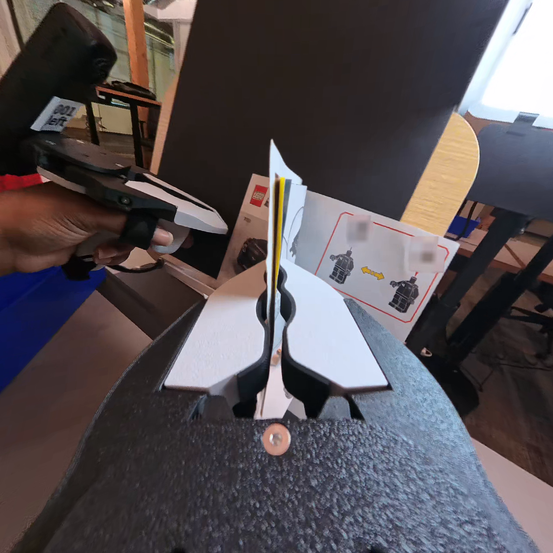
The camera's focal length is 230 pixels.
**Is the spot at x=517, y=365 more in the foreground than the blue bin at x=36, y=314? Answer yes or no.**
no

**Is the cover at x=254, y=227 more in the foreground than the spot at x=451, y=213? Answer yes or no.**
no

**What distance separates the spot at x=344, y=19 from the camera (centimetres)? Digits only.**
19.6

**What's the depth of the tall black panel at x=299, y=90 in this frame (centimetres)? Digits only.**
21.5

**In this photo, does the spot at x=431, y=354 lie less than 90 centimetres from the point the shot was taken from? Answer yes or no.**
no

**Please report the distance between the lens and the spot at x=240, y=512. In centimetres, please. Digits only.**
4.0

